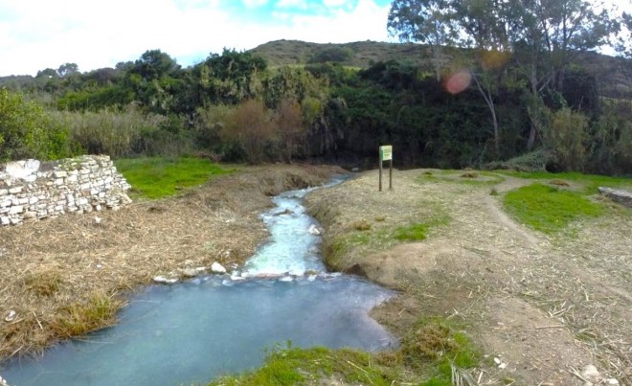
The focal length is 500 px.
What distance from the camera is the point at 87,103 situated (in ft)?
135

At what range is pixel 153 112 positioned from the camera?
37.7 metres

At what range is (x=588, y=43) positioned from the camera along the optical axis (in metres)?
30.5

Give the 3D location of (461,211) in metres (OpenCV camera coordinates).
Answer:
(4.77, 0.60, 16.34)

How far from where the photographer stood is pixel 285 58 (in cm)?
7138

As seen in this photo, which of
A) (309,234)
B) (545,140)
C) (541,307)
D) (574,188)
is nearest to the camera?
(541,307)

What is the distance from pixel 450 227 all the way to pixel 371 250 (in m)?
3.03

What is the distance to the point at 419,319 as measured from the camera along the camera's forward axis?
29.2 feet

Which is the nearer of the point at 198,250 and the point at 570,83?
the point at 198,250

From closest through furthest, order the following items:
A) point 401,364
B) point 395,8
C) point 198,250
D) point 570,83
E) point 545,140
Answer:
1. point 401,364
2. point 198,250
3. point 545,140
4. point 570,83
5. point 395,8

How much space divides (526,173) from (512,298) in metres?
18.4

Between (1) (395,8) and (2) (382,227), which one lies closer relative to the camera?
(2) (382,227)

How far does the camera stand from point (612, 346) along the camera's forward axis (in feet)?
24.7

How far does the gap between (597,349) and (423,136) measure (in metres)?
30.1

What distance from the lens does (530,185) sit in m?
21.5

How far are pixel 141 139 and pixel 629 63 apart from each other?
31195 millimetres

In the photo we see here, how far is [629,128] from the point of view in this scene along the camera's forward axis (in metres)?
26.9

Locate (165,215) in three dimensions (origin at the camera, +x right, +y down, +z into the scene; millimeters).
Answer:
(-4871, 742, 16047)

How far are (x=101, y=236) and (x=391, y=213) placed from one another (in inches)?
347

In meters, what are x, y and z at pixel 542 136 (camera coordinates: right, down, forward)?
(13.68, -3.41, 30.02)

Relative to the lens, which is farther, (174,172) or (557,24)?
(557,24)

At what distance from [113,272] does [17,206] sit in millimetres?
4025

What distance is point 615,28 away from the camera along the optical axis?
29688mm
